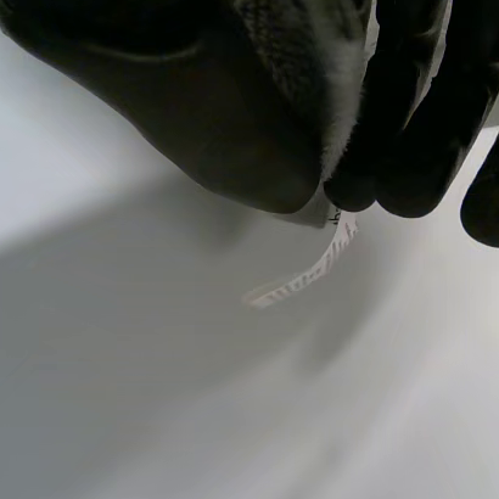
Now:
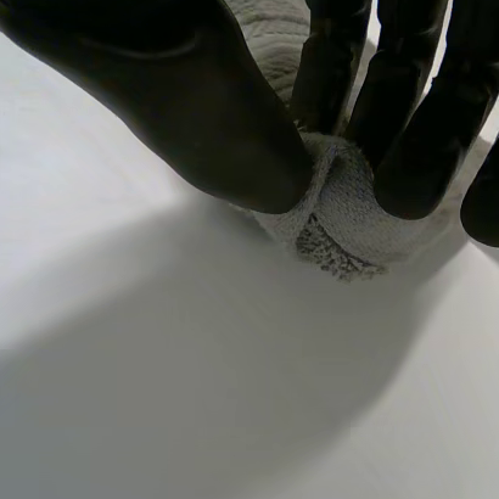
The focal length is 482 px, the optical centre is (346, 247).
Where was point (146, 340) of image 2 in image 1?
[375, 235]
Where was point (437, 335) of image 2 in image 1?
out of view
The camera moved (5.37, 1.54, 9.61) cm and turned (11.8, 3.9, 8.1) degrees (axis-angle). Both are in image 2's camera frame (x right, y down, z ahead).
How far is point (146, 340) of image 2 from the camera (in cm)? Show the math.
Same point in image 1: (375, 235)
Lens distortion: small
With the camera's turn undone = (375, 235) rotated by (-11.8, -3.9, -8.1) degrees = (347, 333)
Shift in x = 347 − 146 = 201 px
Pixels from centre = 347 − 346 = 1 px
Depth = (focal length × move right − pixels from centre × move ahead) / shift = (482 × 5.37 − 1 × 9.61) / 201 = (2588.34 − 9.61) / 201 = 2578.73 / 201 = 12.8 cm
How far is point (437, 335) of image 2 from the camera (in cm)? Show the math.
Same point in image 1: out of view, so can't triangulate
Estimated depth ≈ 18.7 cm
